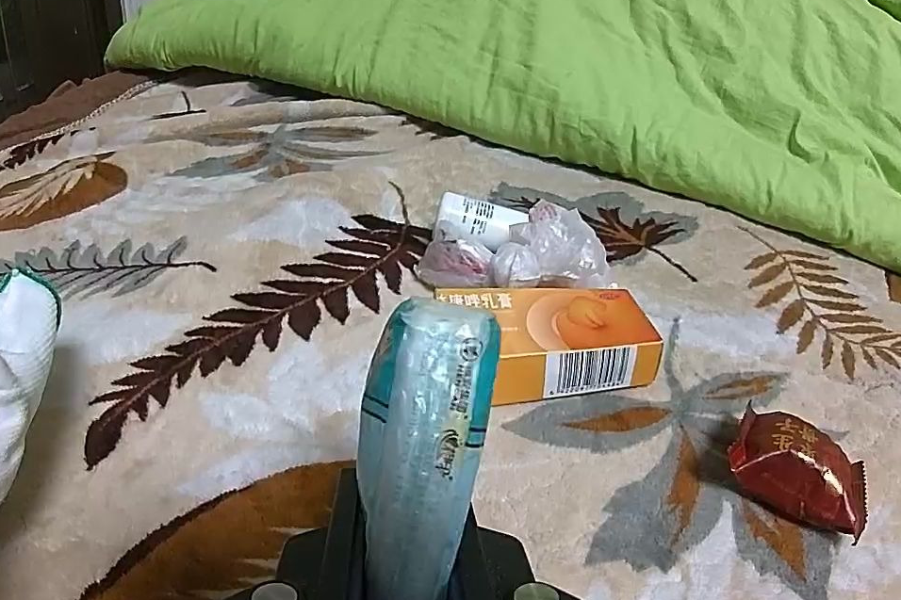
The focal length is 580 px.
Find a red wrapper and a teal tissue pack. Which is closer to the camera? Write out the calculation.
Red wrapper: at (794, 466), depth ≈ 17.9 cm
Teal tissue pack: at (422, 438), depth ≈ 8.0 cm
Comparison: 8.0 < 17.9
Closer to the camera: teal tissue pack
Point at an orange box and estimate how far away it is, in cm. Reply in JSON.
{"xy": [573, 353], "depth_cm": 23.0}
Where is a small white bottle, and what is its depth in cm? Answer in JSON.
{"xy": [474, 217], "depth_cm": 30.3}
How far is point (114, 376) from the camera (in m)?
0.234
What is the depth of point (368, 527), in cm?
8.8
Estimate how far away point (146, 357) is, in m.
0.244
